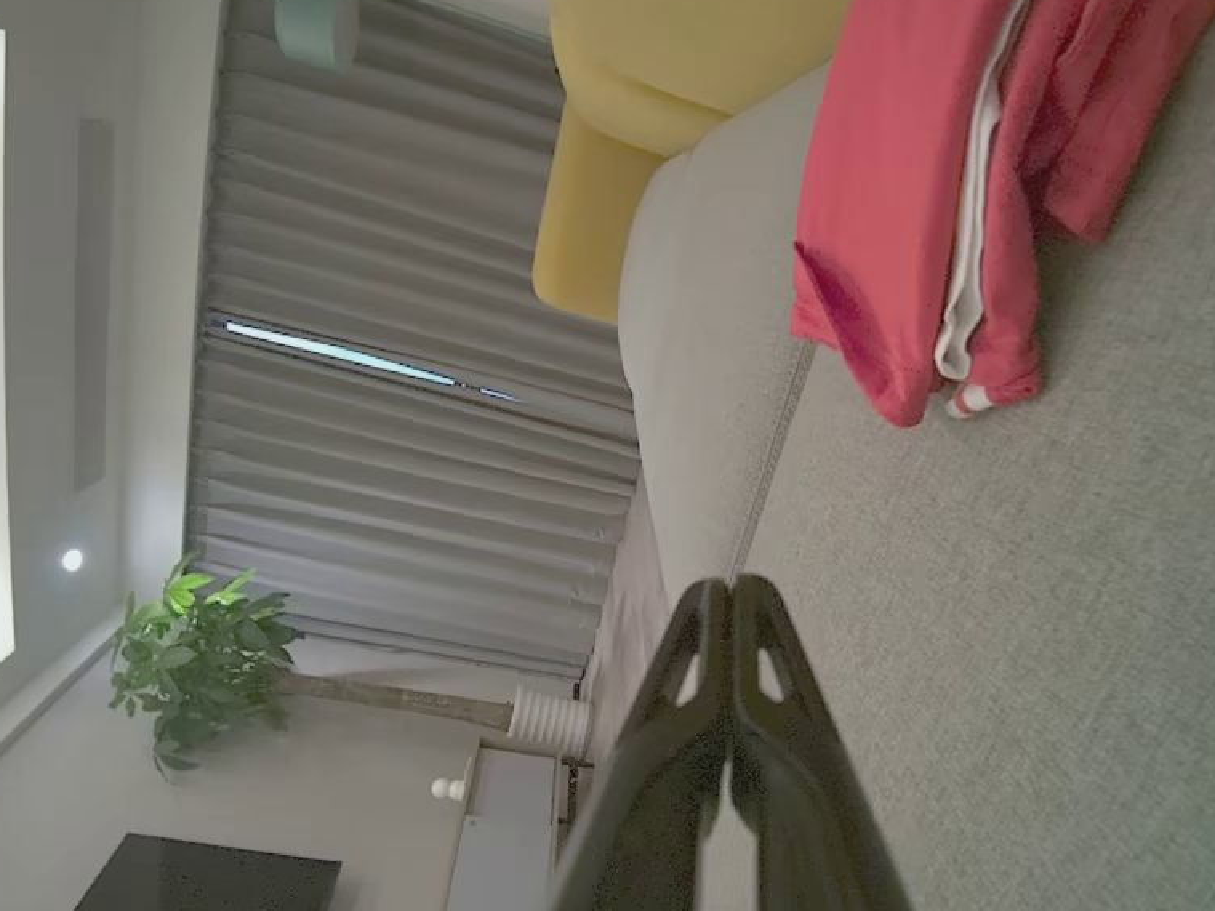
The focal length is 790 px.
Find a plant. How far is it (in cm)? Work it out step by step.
Pixel: (204, 657)
Opposite edges: (183, 769), (214, 591)
Span in the image = √((214 − 183)² + (769 − 591)²) = 181 px
Actual span ≈ 70.2 cm
Distance from the camera = focal length × actual span / span in the image = 790 × 70.2 / 181 = 306.4 cm
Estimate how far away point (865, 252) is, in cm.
25.5
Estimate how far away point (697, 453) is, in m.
0.73
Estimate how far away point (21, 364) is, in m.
2.73
